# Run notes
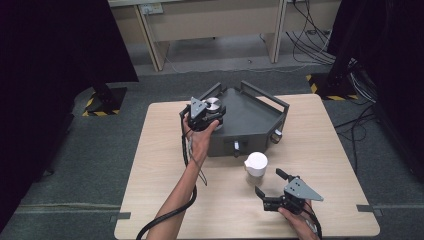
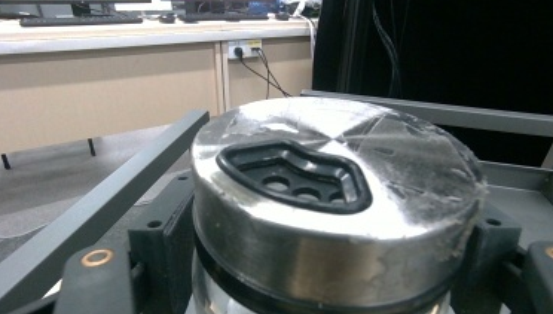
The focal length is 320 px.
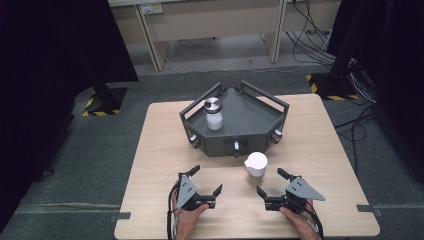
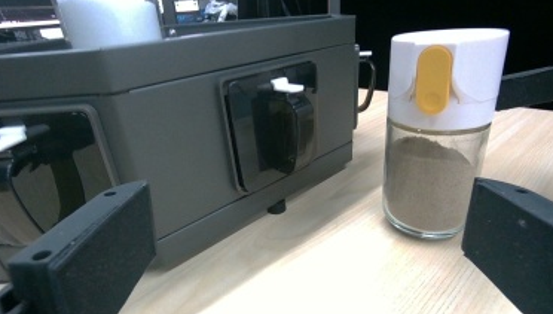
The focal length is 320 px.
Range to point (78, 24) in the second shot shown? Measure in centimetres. The depth is 127.3 centimeters.
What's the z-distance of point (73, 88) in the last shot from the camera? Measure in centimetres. Somewhere near 14.9 centimeters.
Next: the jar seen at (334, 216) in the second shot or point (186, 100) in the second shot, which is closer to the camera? That would be the jar seen at (334, 216) in the second shot.
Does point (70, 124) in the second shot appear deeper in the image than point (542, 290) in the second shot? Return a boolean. true
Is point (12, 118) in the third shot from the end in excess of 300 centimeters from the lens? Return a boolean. false
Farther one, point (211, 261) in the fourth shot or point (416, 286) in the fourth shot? I think point (211, 261) in the fourth shot.
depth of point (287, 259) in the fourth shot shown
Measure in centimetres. It's 21.1 centimeters away.
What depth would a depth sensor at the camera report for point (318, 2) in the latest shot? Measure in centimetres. Depth: 122.2 centimeters.
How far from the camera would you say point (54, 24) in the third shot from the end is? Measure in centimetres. Approximately 126.1 centimeters.
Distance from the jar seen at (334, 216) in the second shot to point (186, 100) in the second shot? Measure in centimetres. Estimated: 141.8 centimeters.
